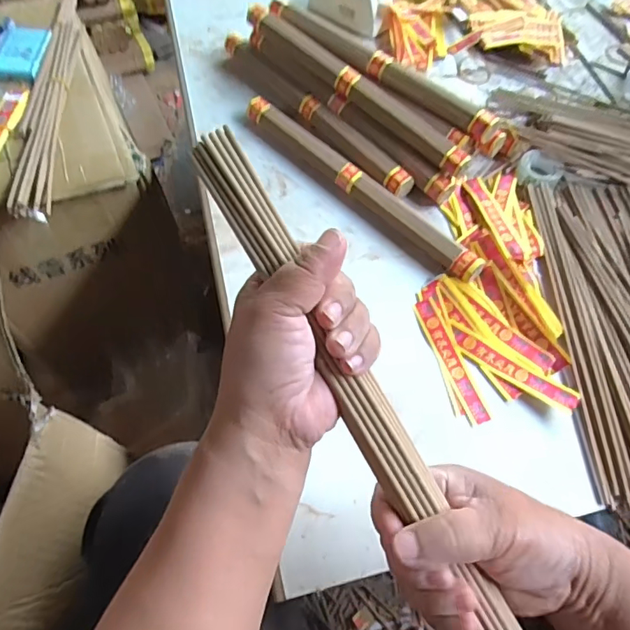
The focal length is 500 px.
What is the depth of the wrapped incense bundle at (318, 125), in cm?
57.3
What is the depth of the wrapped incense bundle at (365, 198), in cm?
51.9
